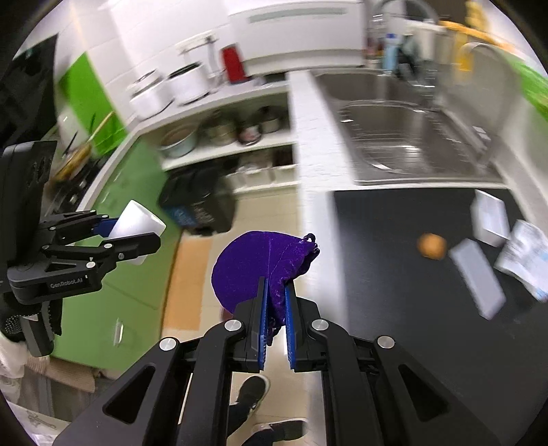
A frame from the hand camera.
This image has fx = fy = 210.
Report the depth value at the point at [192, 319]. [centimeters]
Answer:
Estimated at 108.8cm.
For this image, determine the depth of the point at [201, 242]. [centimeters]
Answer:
I'd estimate 138.7cm.
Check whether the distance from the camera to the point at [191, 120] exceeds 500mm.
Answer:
yep
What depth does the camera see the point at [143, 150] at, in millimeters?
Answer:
1020mm, roughly.
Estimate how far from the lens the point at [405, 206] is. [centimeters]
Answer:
That's 27.1cm.
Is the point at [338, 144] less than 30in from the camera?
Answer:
yep
